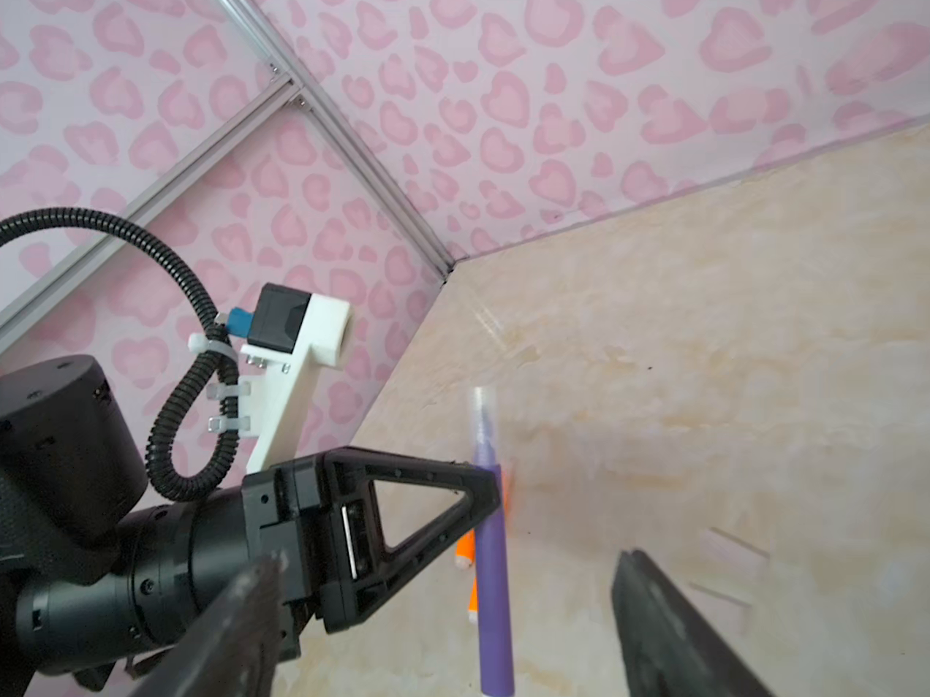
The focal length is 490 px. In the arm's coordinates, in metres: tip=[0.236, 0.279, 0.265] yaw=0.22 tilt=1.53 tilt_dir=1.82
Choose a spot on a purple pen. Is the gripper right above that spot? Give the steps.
Purple pen: at (494, 601)
Spot straight below the gripper: below the picture
Gap right in the picture ≈ -0.062 m
Gap up in the picture ≈ 0.073 m
Picture right, in the arm's axes = (cos(yaw), sin(yaw)) = (cos(0.22), sin(0.22)) = (0.976, 0.218)
Picture up, in the arm's axes = (-sin(yaw), cos(yaw)) = (-0.218, 0.976)
Move = gap right · picture right + gap up · picture up = -0.062 · (0.976, 0.218) + 0.073 · (-0.218, 0.976) = (-0.076, 0.058) m
Target = tip + move = (0.236, 0.279) + (-0.076, 0.058) = (0.160, 0.337) m
Distance to move = √((-0.076)² + 0.058²) = 0.096 m
Lined up (within 0.02 m)? 0.096 ≥ 0.02, so no
